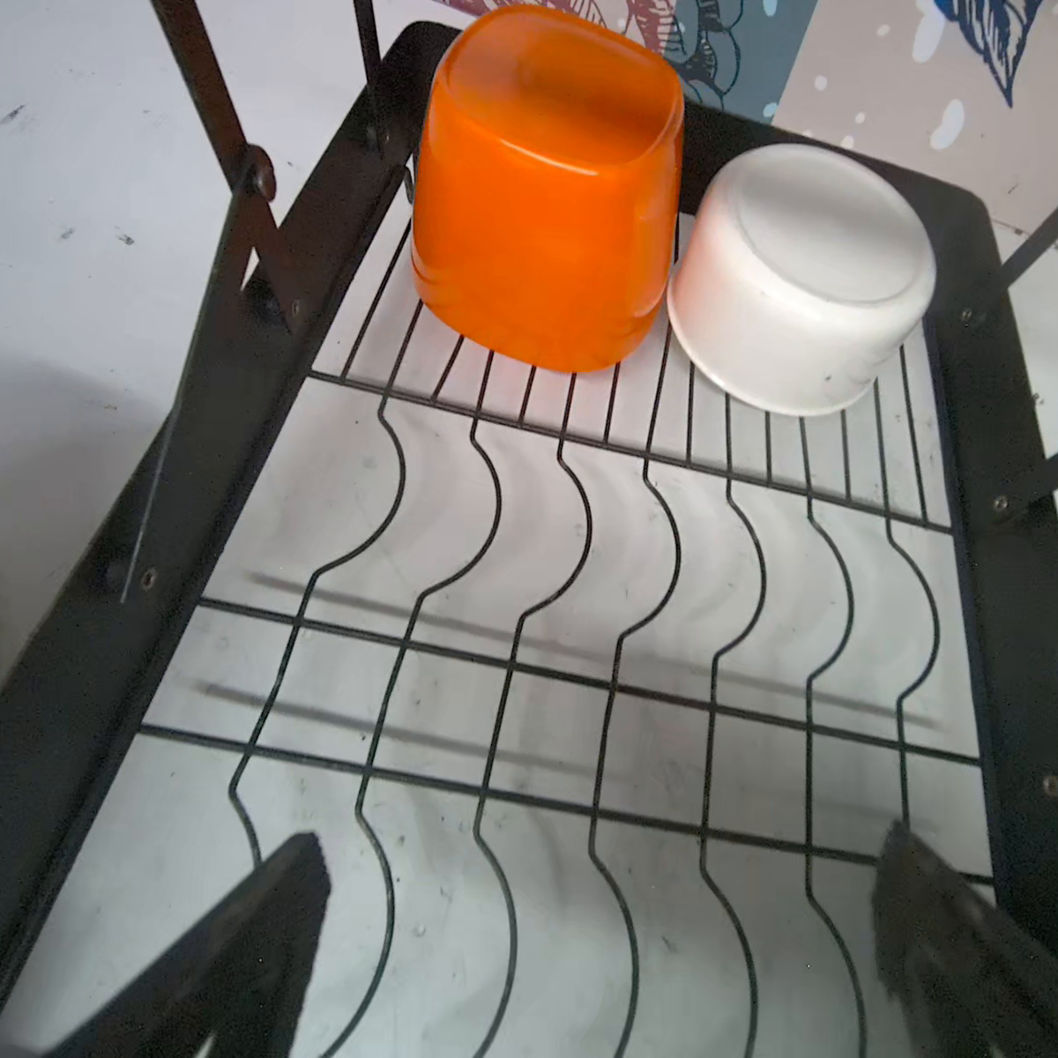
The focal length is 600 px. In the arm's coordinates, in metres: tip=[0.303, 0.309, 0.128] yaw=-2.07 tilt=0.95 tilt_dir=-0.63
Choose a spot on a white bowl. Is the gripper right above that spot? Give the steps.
White bowl: at (801, 288)
Where the gripper would land: (535, 855)
Error right in the picture ≈ 0.087 m
Error up in the picture ≈ 0.176 m
Picture right, in the arm's axes = (cos(yaw), sin(yaw)) = (cos(-2.07), sin(-2.07)) = (-0.479, -0.878)
Picture up, in the arm's axes = (-sin(yaw), cos(yaw)) = (0.878, -0.479)
Move = error right · picture right + error up · picture up = 0.087 · (-0.479, -0.878) + 0.176 · (0.878, -0.479) = (0.113, -0.161) m
New position = tip + move = (0.303, 0.309) + (0.113, -0.161) = (0.416, 0.148) m
Distance to move = √(0.113² + (-0.161)²) = 0.197 m
Lined up (within 0.02 m)? 0.197 ≥ 0.02, so no
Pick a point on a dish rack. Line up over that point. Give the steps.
Dish rack: at (702, 501)
Where the gripper would land: (535, 855)
Error right in the picture ≈ 0.064 m
Error up in the picture ≈ 0.121 m
Picture right, in the arm's axes = (cos(yaw), sin(yaw)) = (cos(-2.07), sin(-2.07)) = (-0.479, -0.878)
Picture up, in the arm's axes = (-sin(yaw), cos(yaw)) = (0.878, -0.479)
Move = error right · picture right + error up · picture up = 0.064 · (-0.479, -0.878) + 0.121 · (0.878, -0.479) = (0.076, -0.114) m
New position = tip + move = (0.303, 0.309) + (0.076, -0.114) = (0.379, 0.195) m
Distance to move = √(0.076² + (-0.114)²) = 0.137 m
Lined up to begin with (within 0.02 m)? 0.137 ≥ 0.02, so no
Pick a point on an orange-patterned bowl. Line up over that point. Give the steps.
Orange-patterned bowl: at (548, 163)
Where the gripper would land: (535, 855)
Error right in the picture ≈ -0.011 m, ignoring height (the point only appears right of the landing spot because of the viewpoint)
Error up in the picture ≈ 0.185 m
Picture right, in the arm's axes = (cos(yaw), sin(yaw)) = (cos(-2.07), sin(-2.07)) = (-0.479, -0.878)
Picture up, in the arm's axes = (-sin(yaw), cos(yaw)) = (0.878, -0.479)
Move = error right · picture right + error up · picture up = -0.011 · (-0.479, -0.878) + 0.185 · (0.878, -0.479) = (0.168, -0.079) m
New position = tip + move = (0.303, 0.309) + (0.168, -0.079) = (0.471, 0.230) m
Distance to move = √(0.168² + (-0.079)²) = 0.186 m
Lined up to begin with (within 0.02 m)? 0.186 ≥ 0.02, so no
